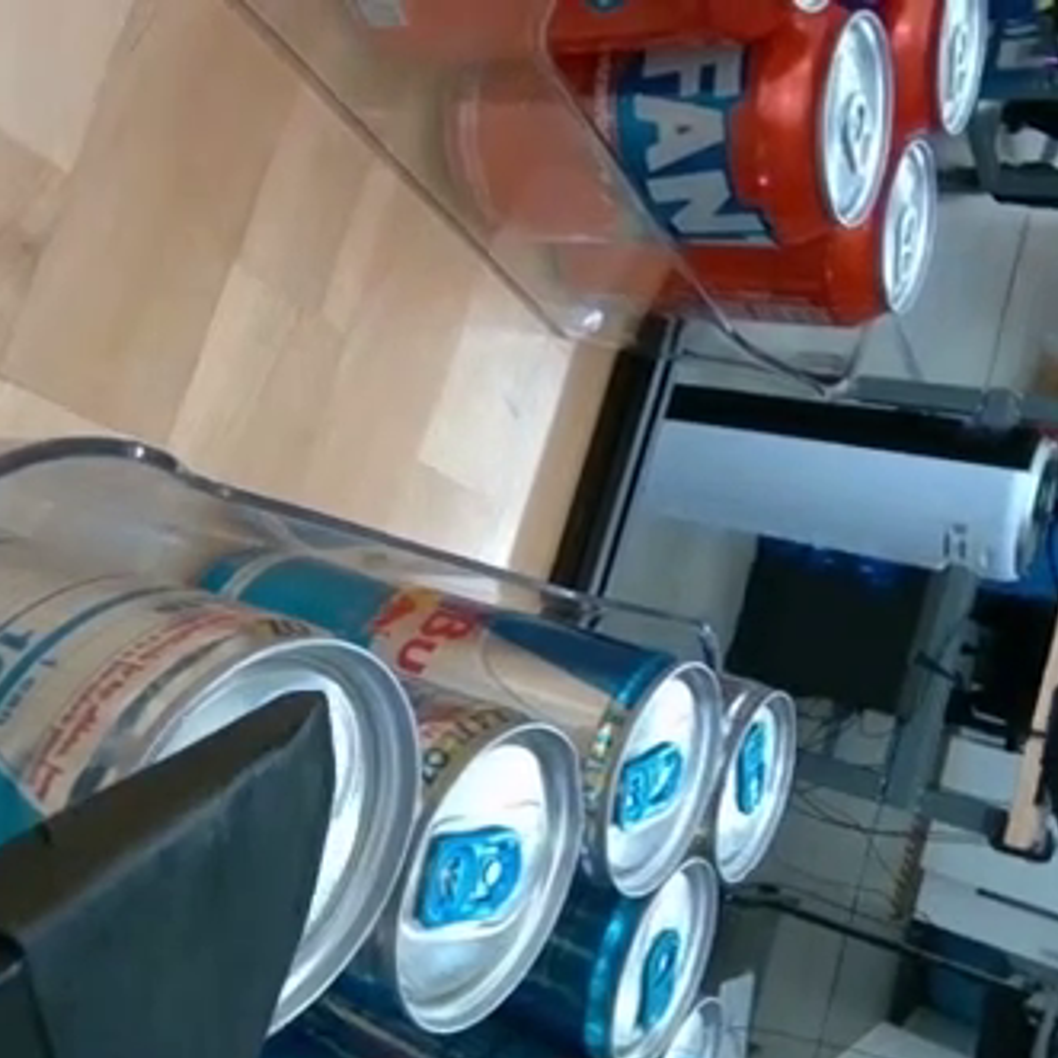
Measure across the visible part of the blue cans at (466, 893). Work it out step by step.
Real span ≈ 5.2 cm
Edges: (438, 1029), (505, 710)
Span in the image = √((505 - 438)² + (1029 - 710)²) = 326 px
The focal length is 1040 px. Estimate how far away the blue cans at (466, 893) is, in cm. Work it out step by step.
Distance from the camera = focal length · real span / span in the image = 1040 · 5.2 / 326 = 16.6 cm
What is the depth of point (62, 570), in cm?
13.7
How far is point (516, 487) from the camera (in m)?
0.402
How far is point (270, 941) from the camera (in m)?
0.091
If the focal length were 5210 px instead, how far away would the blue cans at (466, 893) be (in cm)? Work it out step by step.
Distance from the camera = focal length · real span / span in the image = 5210 · 5.2 / 326 = 83.1 cm
